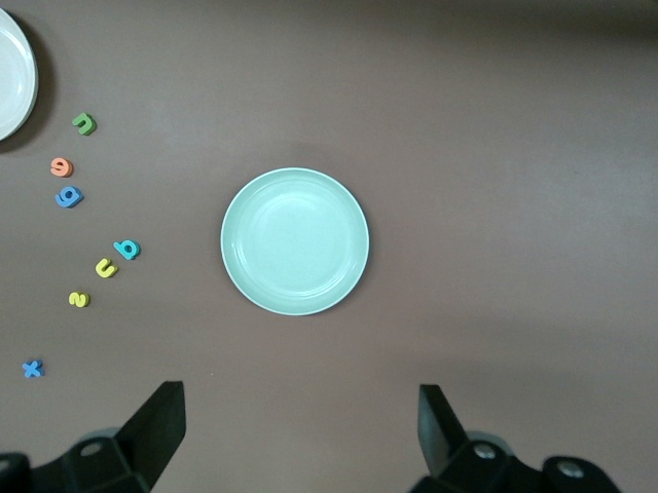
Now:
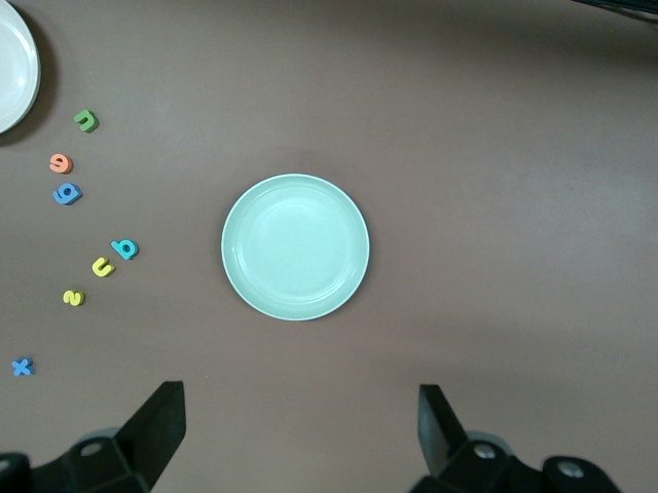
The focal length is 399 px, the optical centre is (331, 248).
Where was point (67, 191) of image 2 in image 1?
[68, 194]
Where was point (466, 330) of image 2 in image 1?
[471, 320]
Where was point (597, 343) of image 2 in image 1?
[608, 330]
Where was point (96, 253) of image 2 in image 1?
[99, 254]
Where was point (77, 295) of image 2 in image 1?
[82, 296]
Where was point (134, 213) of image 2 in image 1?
[134, 213]
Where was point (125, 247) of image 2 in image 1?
[127, 247]
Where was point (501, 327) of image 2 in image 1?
[507, 316]
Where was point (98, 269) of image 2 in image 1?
[101, 270]
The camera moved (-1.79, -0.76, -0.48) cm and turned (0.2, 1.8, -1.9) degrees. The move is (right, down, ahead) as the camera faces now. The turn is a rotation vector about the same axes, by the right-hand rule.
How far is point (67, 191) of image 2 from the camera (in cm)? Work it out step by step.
In image 1: (68, 194)
Lens distortion: small
Corrected for the turn = (68, 194) rotated by (-0.2, -1.8, 1.9) degrees = (52, 185)
Shift in x = 52 - 67 = -15 px
Pixels from centre = 52 - 331 = -279 px
Depth = (focal length * move right - pixels from centre * move ahead) / shift = (399 * (-1.79) - (-279) * (-0.48)) / (-15) = (-714.21 - 133.92) / (-15) = -848.13 / (-15) = 56.5 cm
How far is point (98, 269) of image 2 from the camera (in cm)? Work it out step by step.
In image 1: (101, 270)
Lens distortion: small
Corrected for the turn = (101, 270) rotated by (-0.2, -1.8, 1.9) degrees = (83, 264)
Shift in x = 83 - 98 = -15 px
Pixels from centre = 83 - 331 = -248 px
Depth = (focal length * move right - pixels from centre * move ahead) / shift = (399 * (-1.79) - (-248) * (-0.48)) / (-15) = (-714.21 - 119.04) / (-15) = -833.25 / (-15) = 55.5 cm
